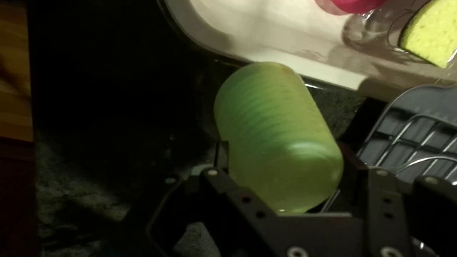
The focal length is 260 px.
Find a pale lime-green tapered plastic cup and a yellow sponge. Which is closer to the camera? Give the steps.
Pale lime-green tapered plastic cup: pixel (286, 158), depth ≈ 13.0 cm
Yellow sponge: pixel (429, 38), depth ≈ 31.1 cm
Depths: 13.0 < 31.1
Closer: pale lime-green tapered plastic cup
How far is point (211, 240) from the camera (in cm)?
36.7
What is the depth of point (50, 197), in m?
0.301
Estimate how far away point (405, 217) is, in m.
0.088
